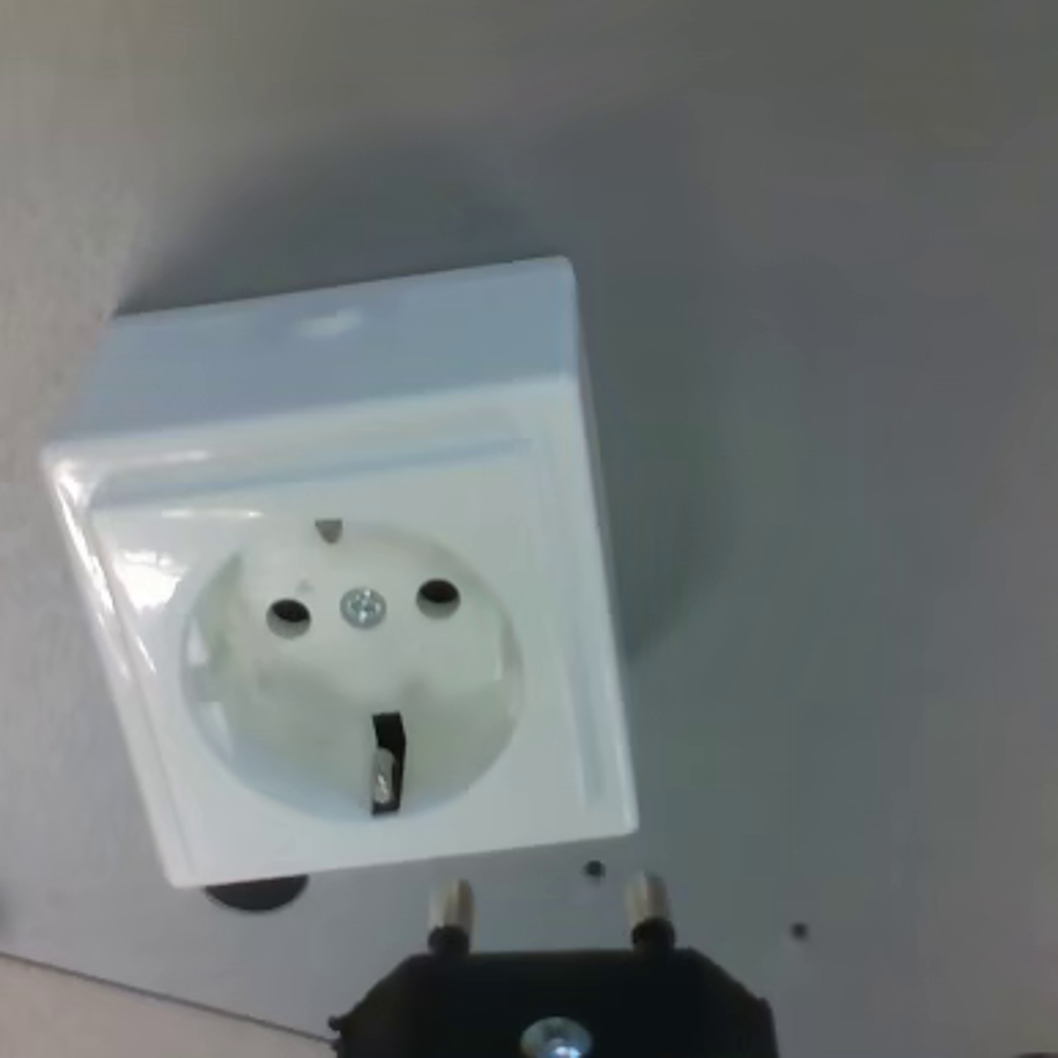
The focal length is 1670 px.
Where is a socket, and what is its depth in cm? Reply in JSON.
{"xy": [327, 494], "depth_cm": 18.3}
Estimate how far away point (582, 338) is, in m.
0.226
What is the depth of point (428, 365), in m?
0.190
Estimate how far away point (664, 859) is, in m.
0.266
